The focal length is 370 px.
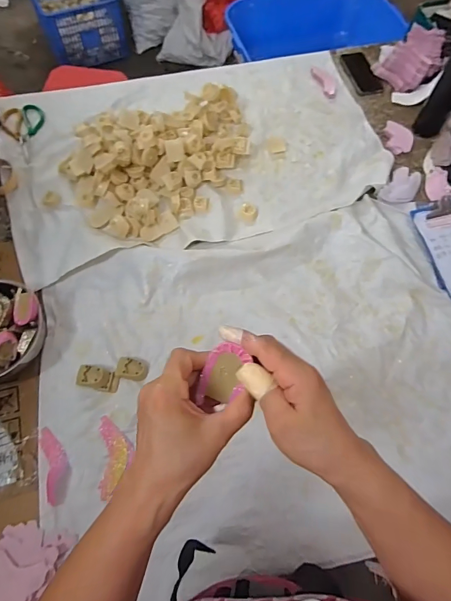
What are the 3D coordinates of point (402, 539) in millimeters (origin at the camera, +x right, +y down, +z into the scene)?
(133, 179, 282)

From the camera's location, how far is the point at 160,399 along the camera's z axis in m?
0.29

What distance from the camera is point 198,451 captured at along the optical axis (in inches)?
11.55

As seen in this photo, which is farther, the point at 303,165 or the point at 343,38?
the point at 343,38

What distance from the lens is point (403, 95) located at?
1040mm

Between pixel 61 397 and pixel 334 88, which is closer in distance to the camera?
pixel 61 397

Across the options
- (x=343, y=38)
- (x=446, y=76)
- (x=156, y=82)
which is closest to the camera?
(x=446, y=76)

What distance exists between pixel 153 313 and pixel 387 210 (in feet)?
1.92

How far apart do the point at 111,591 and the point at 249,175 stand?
0.83 meters

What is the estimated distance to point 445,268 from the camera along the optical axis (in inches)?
31.52

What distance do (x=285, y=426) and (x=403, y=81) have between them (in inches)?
44.13

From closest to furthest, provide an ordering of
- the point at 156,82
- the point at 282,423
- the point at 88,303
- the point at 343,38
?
the point at 282,423, the point at 88,303, the point at 156,82, the point at 343,38

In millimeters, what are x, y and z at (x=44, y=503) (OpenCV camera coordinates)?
(-301, 336, 620)

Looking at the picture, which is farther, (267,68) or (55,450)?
(267,68)

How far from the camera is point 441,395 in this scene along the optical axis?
0.71m

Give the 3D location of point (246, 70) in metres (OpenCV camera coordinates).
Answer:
(0.060, -0.657, 1.063)

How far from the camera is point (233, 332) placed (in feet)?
1.05

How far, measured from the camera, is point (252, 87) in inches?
40.98

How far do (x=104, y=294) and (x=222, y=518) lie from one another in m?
0.47

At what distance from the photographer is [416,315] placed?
0.77 metres

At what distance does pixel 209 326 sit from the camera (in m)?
0.76

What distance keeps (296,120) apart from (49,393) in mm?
887

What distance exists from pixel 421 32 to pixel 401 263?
0.72m
